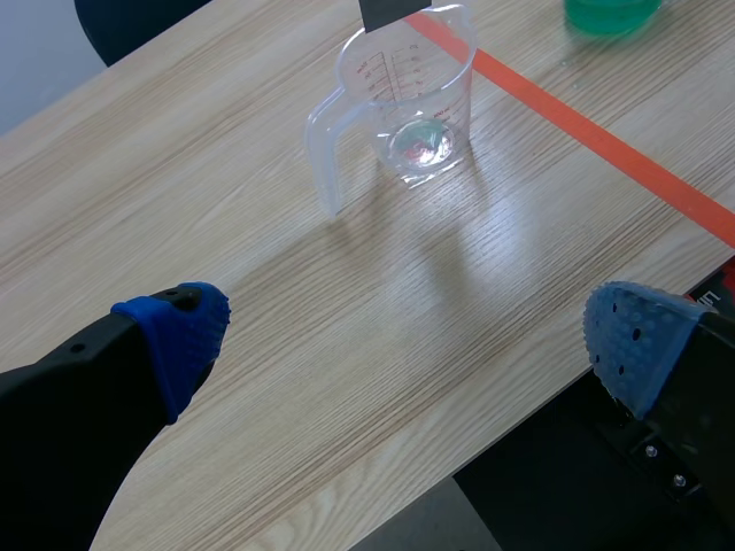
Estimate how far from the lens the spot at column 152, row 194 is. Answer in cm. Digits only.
42
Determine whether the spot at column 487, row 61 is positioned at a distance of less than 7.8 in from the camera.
no
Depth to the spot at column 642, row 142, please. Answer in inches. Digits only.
12
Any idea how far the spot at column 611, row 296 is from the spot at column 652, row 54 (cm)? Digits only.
35
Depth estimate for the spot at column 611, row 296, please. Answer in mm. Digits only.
100
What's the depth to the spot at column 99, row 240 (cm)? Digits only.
41
